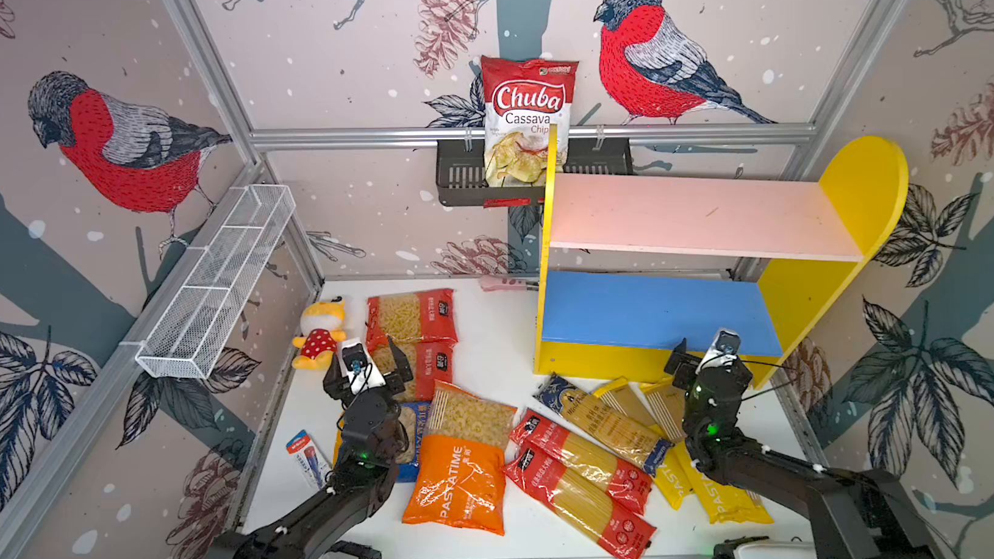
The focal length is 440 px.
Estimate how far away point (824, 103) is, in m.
0.896
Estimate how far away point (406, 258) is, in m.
1.232
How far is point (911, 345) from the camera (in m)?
0.735
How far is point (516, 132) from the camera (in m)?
0.869
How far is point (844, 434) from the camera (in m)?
0.899
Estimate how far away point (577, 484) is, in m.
0.833
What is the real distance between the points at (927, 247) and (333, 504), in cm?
95.6
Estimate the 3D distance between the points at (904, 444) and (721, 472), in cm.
37.8
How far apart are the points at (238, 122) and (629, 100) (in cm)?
80.7
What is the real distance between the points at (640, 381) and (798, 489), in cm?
50.2
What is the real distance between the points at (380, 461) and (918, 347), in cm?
87.8
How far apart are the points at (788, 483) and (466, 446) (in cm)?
52.5
